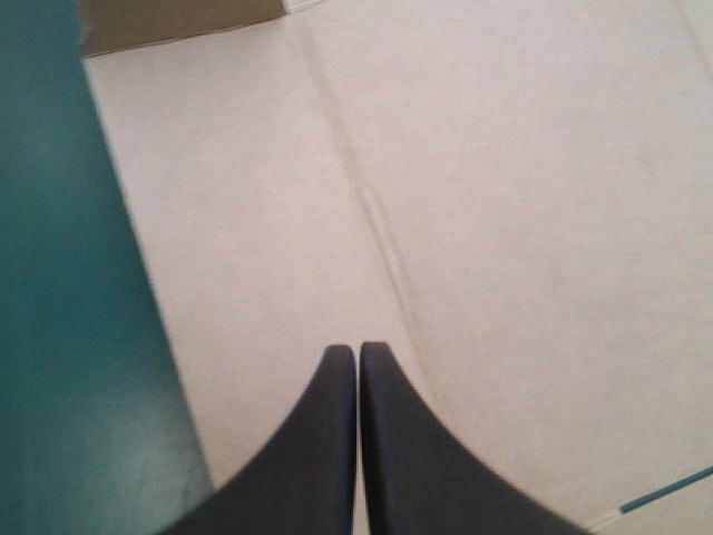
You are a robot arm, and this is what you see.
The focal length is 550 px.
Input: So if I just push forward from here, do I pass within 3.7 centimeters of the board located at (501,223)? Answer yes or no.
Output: no
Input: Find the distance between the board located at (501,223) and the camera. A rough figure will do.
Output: about 27 centimeters
